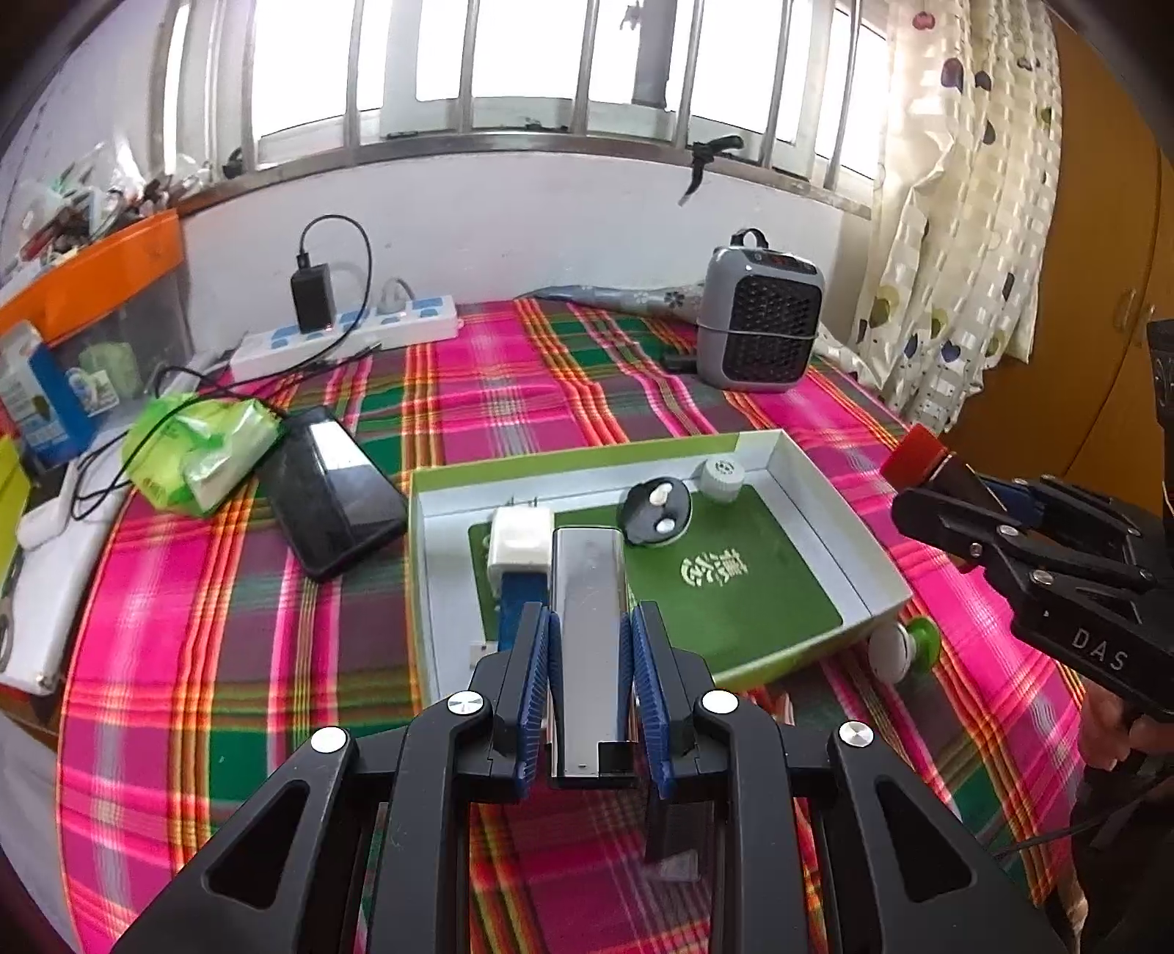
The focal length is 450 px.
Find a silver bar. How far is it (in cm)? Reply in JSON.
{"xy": [833, 166], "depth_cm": 48.6}
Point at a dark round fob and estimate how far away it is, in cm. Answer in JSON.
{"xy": [658, 508], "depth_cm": 24.4}
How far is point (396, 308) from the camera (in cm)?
42.6
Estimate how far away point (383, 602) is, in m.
0.207
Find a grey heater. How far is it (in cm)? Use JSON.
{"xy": [760, 303], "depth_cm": 32.7}
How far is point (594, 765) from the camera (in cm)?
9.5
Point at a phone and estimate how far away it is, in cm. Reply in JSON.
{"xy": [336, 508], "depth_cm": 23.8}
